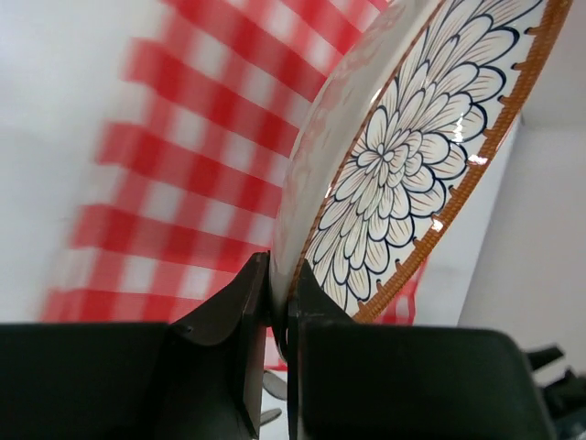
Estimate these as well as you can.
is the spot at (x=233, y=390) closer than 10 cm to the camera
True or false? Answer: True
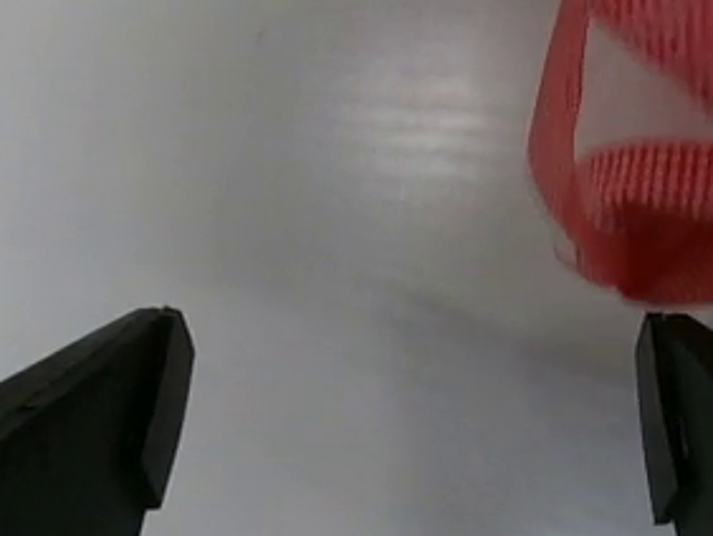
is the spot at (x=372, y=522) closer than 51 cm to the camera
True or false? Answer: True
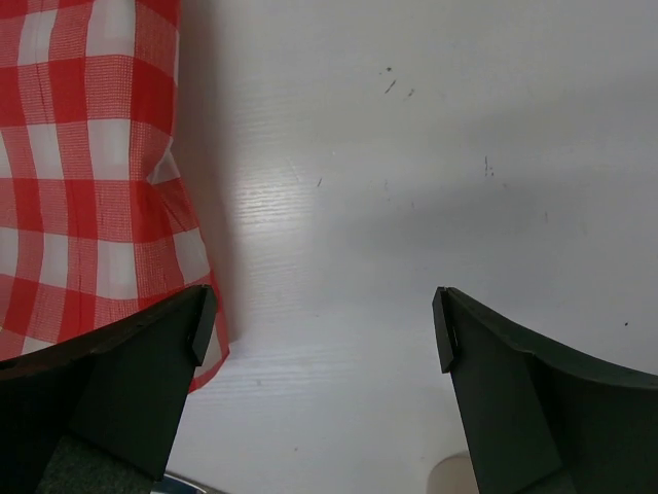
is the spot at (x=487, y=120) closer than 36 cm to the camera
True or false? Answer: True
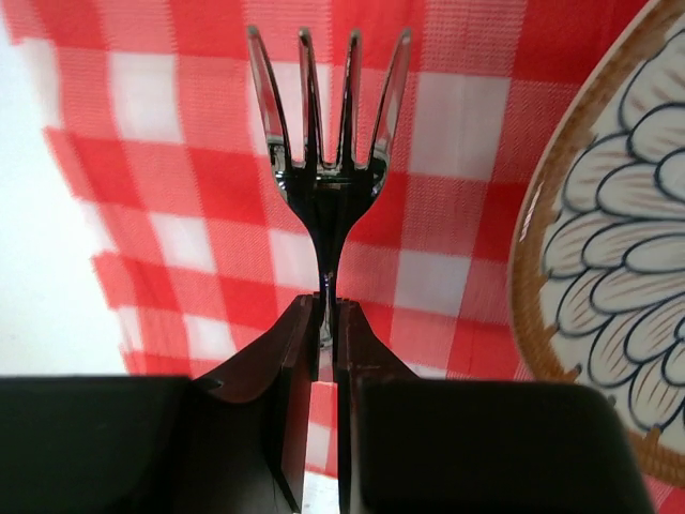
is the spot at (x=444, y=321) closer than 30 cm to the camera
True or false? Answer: True
